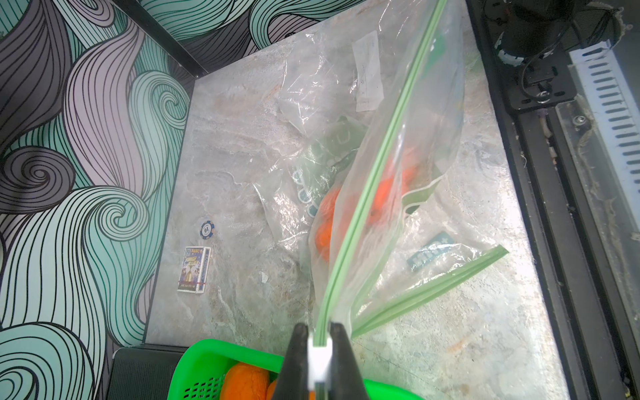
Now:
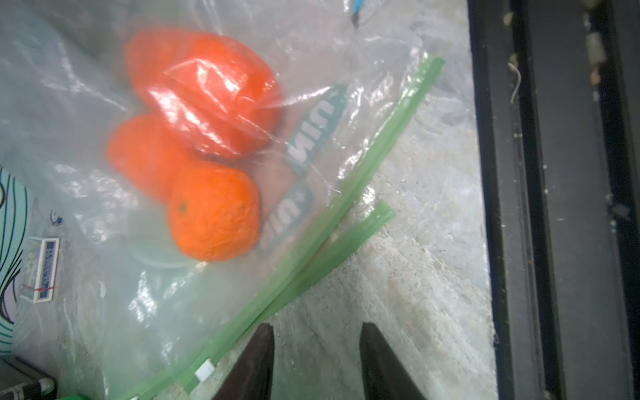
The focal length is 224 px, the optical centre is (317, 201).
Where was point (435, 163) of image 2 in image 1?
[496, 193]
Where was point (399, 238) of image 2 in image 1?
[483, 225]
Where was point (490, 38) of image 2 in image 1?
[512, 144]
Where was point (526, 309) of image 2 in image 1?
[544, 248]
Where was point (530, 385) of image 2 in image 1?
[552, 278]
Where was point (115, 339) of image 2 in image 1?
[281, 308]
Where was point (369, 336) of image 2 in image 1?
on the gripper
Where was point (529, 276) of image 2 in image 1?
[544, 235]
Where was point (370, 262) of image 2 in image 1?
[470, 237]
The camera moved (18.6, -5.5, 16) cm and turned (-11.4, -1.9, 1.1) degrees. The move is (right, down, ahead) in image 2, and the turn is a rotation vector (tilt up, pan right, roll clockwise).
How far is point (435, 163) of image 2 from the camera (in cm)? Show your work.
Same point in image 1: (496, 193)
Lens distortion: small
Without the rotation = (496, 193) rotated by (11.4, 1.9, -1.1) degrees = (513, 143)
Parallax in x = 513 - 435 = 78 px
Pixels from centre = 513 - 317 = 196 px
Depth = (focal length * move right - pixels from centre * move ahead) / parallax = (224 * 18.6 - 196 * 16) / 78 = (4166.4 - 3136) / 78 = 1030.4 / 78 = 13.2 cm
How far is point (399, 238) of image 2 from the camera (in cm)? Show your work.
Same point in image 1: (483, 225)
Lens distortion: small
Without the rotation = (483, 225) rotated by (11.4, 1.9, -1.1) degrees = (495, 177)
Parallax in x = 495 - 399 = 96 px
Pixels from centre = 495 - 317 = 178 px
Depth = (focal length * move right - pixels from centre * move ahead) / parallax = (224 * 18.6 - 178 * 16) / 96 = (4166.4 - 2848) / 96 = 1318.4 / 96 = 13.7 cm
